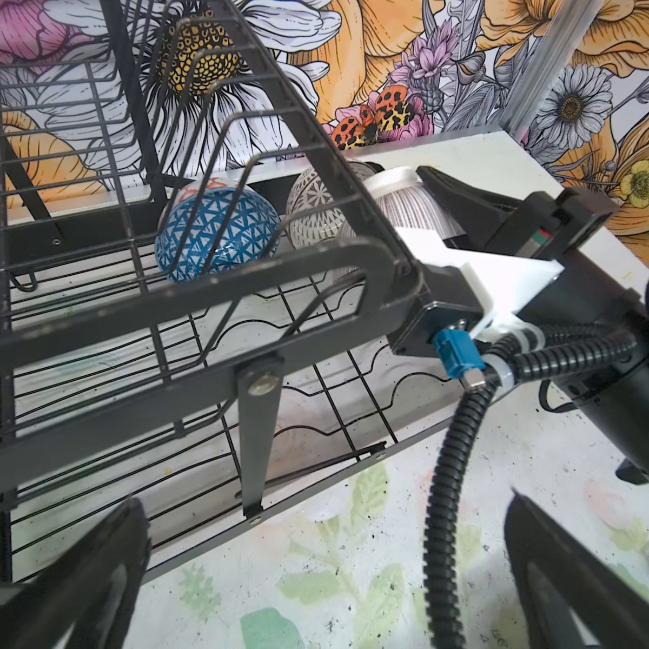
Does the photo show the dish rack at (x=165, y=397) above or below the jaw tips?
Above.
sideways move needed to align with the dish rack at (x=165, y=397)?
Left: 3.6 centimeters.
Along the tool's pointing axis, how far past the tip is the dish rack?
0.5 centimeters.
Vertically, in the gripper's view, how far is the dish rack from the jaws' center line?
Up: 3.4 centimeters.
